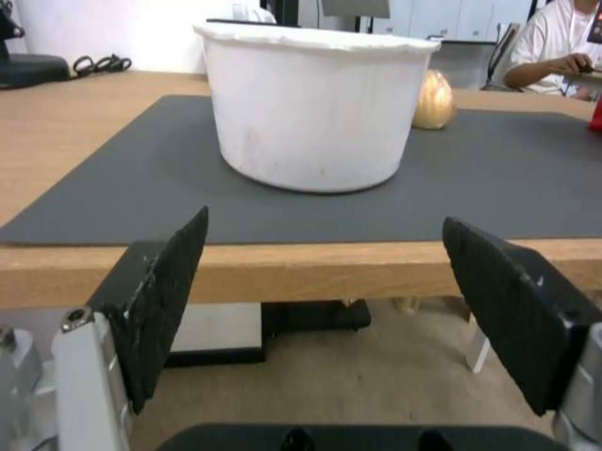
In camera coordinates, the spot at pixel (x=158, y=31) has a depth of 0.747 m.
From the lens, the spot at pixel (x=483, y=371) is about 1.167 m away.
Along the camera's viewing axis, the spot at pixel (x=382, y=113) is 0.257 m out.
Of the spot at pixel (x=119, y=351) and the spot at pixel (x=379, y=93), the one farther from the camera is the spot at pixel (x=379, y=93).
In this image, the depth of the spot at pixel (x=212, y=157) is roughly 0.332 m.
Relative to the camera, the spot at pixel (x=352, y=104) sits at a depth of 0.241 m.
